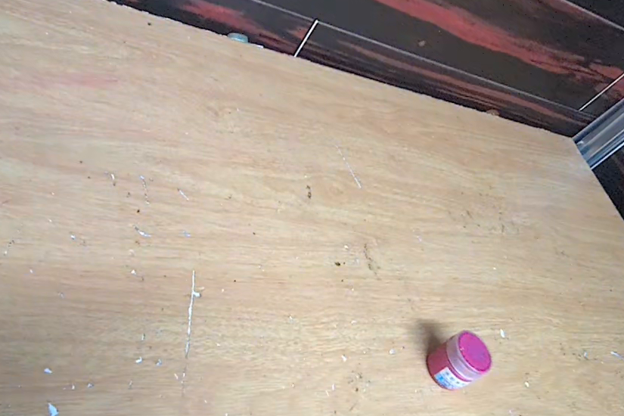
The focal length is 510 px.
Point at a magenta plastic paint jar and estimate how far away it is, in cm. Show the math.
Location: (461, 361)
Opposite edges: (434, 378), (484, 344)
Size in pixels = √((484 - 434)² + (378 - 344)²) = 60 px
Real size ≈ 4.3 cm
Distance = focal length × real size / size in pixels = 510 × 4.3 / 60 = 36.5 cm
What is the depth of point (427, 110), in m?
0.60
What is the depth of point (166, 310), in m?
0.32
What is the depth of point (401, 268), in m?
0.44
